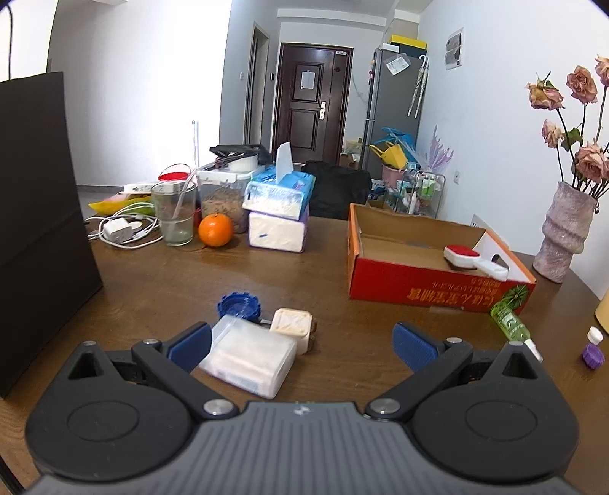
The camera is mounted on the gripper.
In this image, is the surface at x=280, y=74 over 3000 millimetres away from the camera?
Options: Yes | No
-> Yes
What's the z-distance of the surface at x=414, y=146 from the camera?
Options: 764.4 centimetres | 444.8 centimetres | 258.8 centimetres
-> 258.8 centimetres
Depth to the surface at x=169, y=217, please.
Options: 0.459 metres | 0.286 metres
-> 0.459 metres
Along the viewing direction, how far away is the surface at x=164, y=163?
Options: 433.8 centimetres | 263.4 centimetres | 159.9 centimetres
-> 263.4 centimetres
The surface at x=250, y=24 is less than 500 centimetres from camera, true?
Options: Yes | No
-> Yes
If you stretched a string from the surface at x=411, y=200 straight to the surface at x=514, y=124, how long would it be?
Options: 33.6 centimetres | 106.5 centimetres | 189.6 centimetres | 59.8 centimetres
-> 106.5 centimetres
